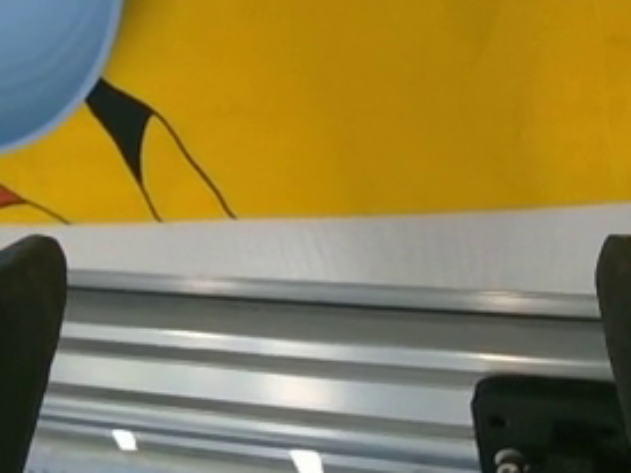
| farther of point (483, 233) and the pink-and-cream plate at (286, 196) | Pink-and-cream plate not visible. |
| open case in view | False. |
